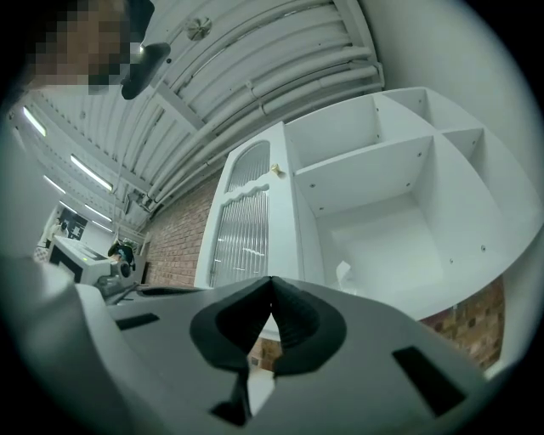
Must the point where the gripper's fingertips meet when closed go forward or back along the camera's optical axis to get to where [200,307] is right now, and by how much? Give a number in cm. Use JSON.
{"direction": "back", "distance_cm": 5.2}

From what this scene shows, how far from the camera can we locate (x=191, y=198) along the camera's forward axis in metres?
1.433

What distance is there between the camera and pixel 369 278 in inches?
11.88

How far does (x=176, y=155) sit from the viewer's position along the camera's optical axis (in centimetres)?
115.0

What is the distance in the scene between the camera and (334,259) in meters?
0.378

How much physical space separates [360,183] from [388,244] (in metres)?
0.205

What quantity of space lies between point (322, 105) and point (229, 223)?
114.0cm

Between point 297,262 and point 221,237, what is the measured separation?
0.223 m

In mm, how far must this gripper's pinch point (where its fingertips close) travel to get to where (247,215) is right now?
222

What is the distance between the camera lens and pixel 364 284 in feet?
0.995

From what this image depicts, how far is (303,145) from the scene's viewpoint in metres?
0.526

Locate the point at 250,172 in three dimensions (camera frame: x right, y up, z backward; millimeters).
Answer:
(-70, 142, -399)

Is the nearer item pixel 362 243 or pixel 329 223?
pixel 362 243

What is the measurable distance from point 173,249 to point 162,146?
4.758 feet

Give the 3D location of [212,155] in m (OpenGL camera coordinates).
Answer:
(-0.633, 0.655, -1.214)

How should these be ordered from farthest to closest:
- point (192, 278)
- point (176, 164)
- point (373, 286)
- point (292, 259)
point (176, 164)
point (192, 278)
point (373, 286)
point (292, 259)

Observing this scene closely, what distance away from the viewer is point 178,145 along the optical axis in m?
1.388

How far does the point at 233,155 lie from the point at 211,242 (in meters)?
0.395

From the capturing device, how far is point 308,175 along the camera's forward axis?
0.973 ft

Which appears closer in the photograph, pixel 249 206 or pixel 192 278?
pixel 249 206

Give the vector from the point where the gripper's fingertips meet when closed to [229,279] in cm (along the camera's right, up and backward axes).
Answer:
(-8.4, -8.3, -15.0)

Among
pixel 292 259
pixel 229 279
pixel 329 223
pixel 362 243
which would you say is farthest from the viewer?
pixel 329 223

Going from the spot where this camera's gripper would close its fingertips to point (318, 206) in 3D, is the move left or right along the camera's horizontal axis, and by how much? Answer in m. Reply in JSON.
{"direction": "right", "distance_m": 0.159}

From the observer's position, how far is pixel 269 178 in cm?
31.9

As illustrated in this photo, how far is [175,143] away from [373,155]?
207.6 cm

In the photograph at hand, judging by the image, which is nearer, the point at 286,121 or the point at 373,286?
the point at 373,286

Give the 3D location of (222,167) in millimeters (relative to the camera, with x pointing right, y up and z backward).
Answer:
(-562, 556, -1350)
